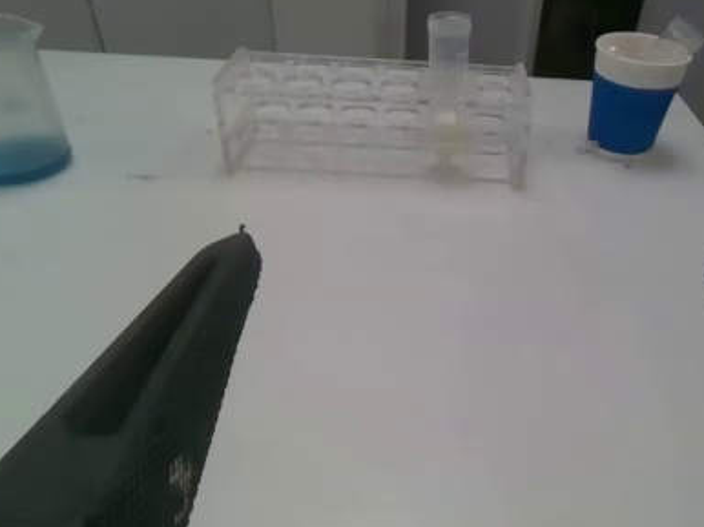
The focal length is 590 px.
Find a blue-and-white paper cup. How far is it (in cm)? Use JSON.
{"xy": [641, 59], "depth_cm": 49.8}
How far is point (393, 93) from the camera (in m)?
0.479
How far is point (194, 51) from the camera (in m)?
1.349
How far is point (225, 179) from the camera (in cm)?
46.6
